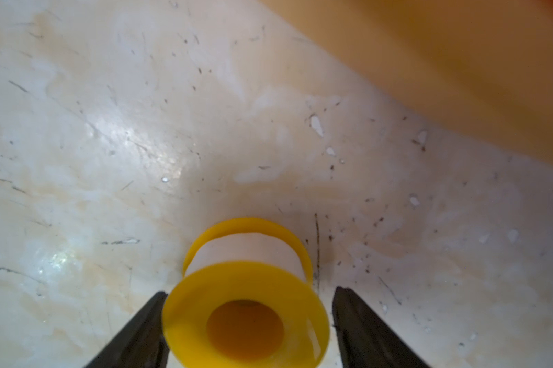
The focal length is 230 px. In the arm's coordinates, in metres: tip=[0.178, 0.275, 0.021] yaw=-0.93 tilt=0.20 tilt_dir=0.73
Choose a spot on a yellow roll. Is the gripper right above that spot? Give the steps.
Yellow roll: at (255, 349)
Going straight down, the gripper lands at: (255, 304)
Error right in the picture: about 0.000 m
Error up in the picture: about -0.007 m
Picture right, in the arm's axes = (cos(yaw), sin(yaw)) = (cos(-0.93), sin(-0.93)) = (0.598, -0.802)
Picture up, in the arm's axes = (-sin(yaw), cos(yaw)) = (0.802, 0.598)
Move = error right * picture right + error up * picture up = 0.000 * (0.598, -0.802) + (-0.007) * (0.802, 0.598) = (-0.006, -0.004) m
Target = tip + move = (0.178, 0.275) + (-0.006, -0.004) = (0.172, 0.271) m
Length of the move = sqrt((-0.006)^2 + (-0.004)^2) = 0.007 m
Lined up (within 0.02 m)? 0.007 < 0.02, so yes
